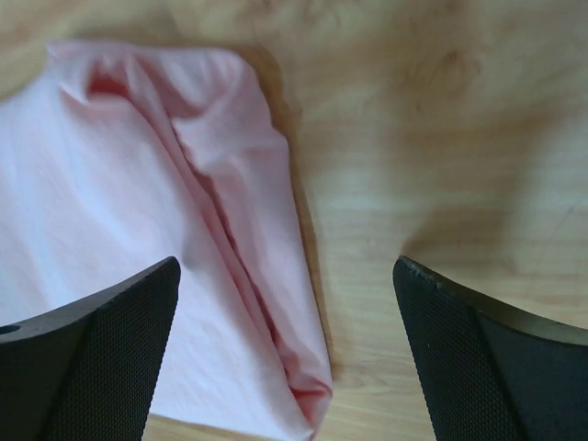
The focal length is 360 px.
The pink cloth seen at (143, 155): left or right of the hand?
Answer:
left
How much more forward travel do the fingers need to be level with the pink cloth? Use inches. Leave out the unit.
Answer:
1.1
